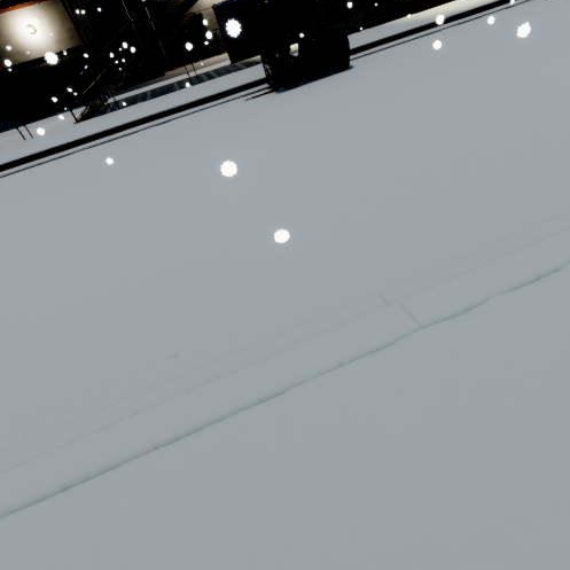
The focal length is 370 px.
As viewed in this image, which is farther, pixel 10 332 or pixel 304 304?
pixel 10 332

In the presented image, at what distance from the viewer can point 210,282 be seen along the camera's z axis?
4477 millimetres

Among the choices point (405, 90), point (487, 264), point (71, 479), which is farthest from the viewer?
point (405, 90)

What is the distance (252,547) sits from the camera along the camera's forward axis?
2.04 metres

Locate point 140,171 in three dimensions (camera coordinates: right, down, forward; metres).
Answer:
(-3.27, -2.60, 8.48)

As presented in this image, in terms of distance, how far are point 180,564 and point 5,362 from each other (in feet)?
11.4

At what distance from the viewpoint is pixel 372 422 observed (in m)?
2.38

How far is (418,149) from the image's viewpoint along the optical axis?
19.0 ft

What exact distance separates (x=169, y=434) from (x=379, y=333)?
1710 millimetres

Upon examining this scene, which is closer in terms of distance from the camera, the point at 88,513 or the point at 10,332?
the point at 88,513

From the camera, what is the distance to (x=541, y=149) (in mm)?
4831

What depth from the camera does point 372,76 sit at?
9902 mm

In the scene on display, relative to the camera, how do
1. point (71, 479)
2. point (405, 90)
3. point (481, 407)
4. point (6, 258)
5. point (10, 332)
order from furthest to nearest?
point (405, 90), point (6, 258), point (10, 332), point (71, 479), point (481, 407)

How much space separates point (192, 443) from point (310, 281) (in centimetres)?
201

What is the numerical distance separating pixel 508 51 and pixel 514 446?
10281mm

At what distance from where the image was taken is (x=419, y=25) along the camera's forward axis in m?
12.4

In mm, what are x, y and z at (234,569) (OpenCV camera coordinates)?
(-261, 1500, 1987)

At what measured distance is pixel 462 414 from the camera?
7.39 feet

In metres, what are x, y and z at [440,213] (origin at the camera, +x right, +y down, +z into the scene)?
(1.89, -0.86, 4.32)

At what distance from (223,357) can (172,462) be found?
112 centimetres

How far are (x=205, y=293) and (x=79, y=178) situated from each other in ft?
22.8

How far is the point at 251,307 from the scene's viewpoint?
3.93 meters

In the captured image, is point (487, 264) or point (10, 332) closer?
point (487, 264)
